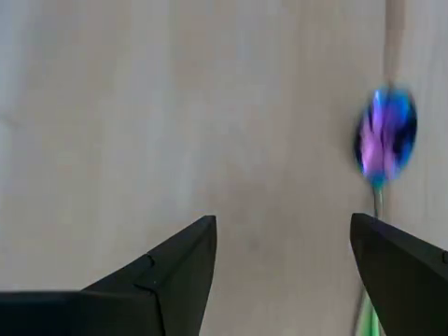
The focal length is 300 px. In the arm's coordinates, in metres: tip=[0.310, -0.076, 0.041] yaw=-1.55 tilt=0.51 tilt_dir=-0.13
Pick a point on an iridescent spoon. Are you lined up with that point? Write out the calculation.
Iridescent spoon: pixel (386, 126)
Spot straight below the gripper: (266, 222)
Gap right in the picture ≈ 0.064 m
Gap up in the picture ≈ 0.051 m
Picture right, in the arm's axes = (cos(yaw), sin(yaw)) = (cos(-1.55), sin(-1.55)) = (0.021, -1.000)
Picture up, in the arm's axes = (-sin(yaw), cos(yaw)) = (1.000, 0.021)
Move = gap right × picture right + gap up × picture up = 0.064 × (0.021, -1.000) + 0.051 × (1.000, 0.021) = (0.052, -0.063) m
Target = tip + move = (0.310, -0.076) + (0.052, -0.063) = (0.362, -0.139) m
Length of the move = √(0.052² + (-0.063)²) = 0.082 m
Lined up (within 0.02 m)? 0.082 ≥ 0.02, so no
